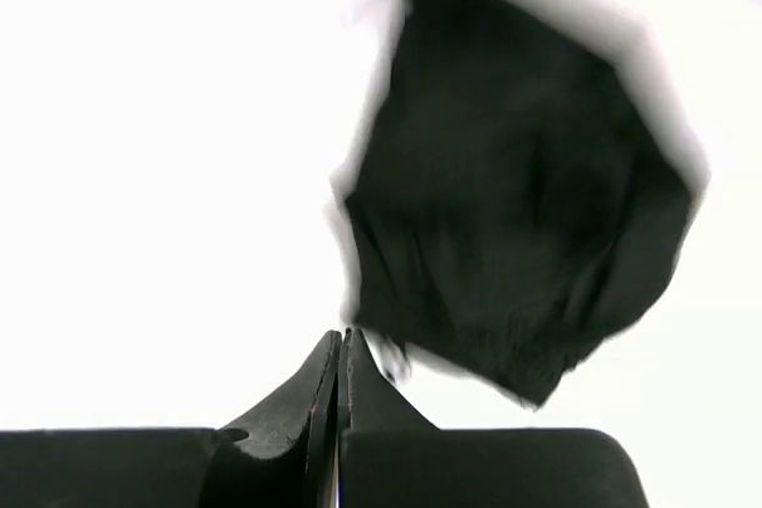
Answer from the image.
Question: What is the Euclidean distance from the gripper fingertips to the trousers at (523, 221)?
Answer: Approx. 31.4 cm

